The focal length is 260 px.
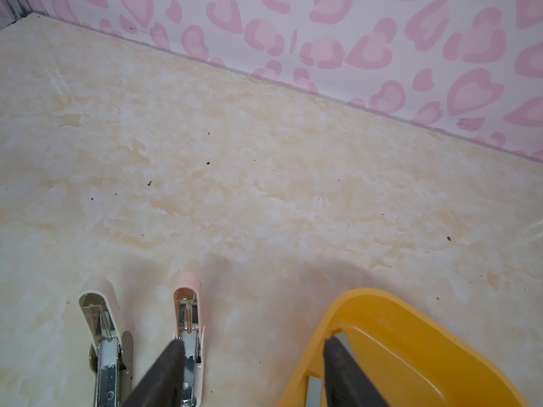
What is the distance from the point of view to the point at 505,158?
17.90 inches

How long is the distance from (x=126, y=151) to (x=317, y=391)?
0.35 metres

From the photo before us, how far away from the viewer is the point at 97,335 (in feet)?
0.65

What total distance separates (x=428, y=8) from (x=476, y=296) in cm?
36.4

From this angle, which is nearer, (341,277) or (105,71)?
(341,277)

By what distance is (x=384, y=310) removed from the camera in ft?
0.76

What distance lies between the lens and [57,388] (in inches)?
7.90

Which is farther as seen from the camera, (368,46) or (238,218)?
(368,46)

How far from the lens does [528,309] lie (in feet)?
1.02

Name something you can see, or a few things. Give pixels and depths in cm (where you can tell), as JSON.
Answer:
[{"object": "yellow tray", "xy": [383, 298], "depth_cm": 22.2}, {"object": "opened pink stapler", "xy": [187, 334]}, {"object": "staples", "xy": [313, 395], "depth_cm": 22.7}]

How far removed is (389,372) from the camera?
0.816 ft

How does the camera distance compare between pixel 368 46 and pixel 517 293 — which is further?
pixel 368 46

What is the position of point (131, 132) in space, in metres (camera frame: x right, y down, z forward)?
(-0.207, -0.098, 0.363)

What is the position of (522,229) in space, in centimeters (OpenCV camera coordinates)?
(34.2, 3.3, 37.8)

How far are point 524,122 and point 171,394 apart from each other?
0.62m

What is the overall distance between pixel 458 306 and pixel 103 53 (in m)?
0.65

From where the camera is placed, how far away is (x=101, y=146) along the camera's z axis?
34.0 centimetres

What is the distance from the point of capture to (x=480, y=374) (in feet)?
0.69
